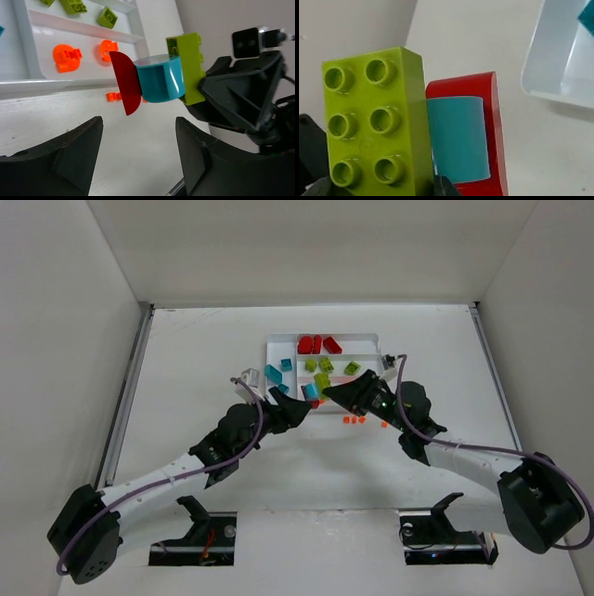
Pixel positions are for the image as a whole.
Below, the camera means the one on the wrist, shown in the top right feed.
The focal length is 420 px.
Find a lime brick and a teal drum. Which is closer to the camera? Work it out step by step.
Lime brick: pixel (375, 145), depth ~ 13.3 cm
Teal drum: pixel (460, 137), depth ~ 15.3 cm
Compare the depths: 13.3 < 15.3
Answer: lime brick
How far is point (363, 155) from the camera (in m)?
0.134
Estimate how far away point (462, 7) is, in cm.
55.6
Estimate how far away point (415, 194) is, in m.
0.129
